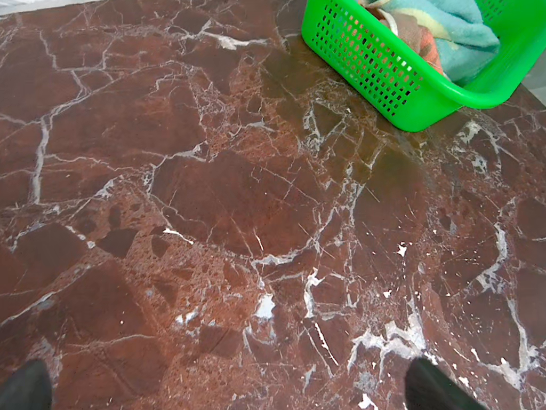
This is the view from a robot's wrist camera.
Verify: the point at x=375, y=281 has smaller depth from the camera than the point at x=532, y=86. True or false?
True

Give me the range from the camera to the point at x=533, y=290. Roughly is fine. Spell it out.
Forty-two centimetres

What's the distance to the point at x=210, y=42 from the camera position? Roughly is fine. Spell it out.
Forty-one centimetres

Tell me which of the point at x=378, y=184 and the point at x=132, y=189 sits nearer to the lens.
The point at x=132, y=189

